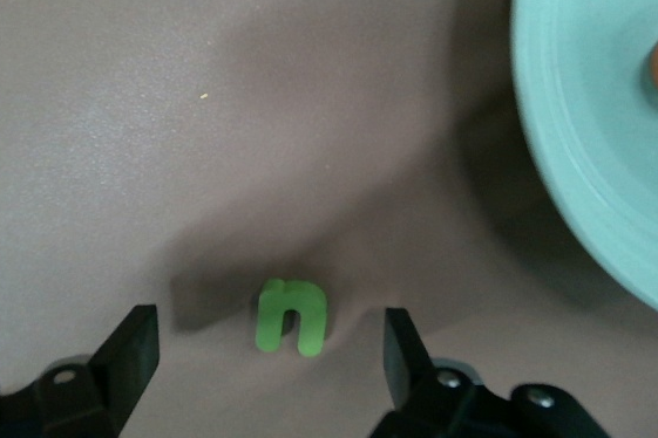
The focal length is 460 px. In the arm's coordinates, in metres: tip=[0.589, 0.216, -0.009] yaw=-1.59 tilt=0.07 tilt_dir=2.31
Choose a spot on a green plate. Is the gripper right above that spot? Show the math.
Green plate: at (595, 110)
Where the gripper would land: (274, 323)
Offset right in the picture ≈ 0.099 m
Offset up in the picture ≈ 0.077 m
Picture right, in the arm's axes = (cos(yaw), sin(yaw)) = (cos(-1.59), sin(-1.59)) = (-0.019, -1.000)
Picture up, in the arm's axes = (-sin(yaw), cos(yaw)) = (1.000, -0.019)
Move = offset right × picture right + offset up × picture up = 0.099 × (-0.019, -1.000) + 0.077 × (1.000, -0.019) = (0.075, -0.100) m
Target = tip + move = (0.589, 0.216) + (0.075, -0.100) = (0.664, 0.116) m
Length of the move = √(0.075² + (-0.100)²) = 0.125 m
Lined up (within 0.02 m)? 0.125 ≥ 0.02, so no
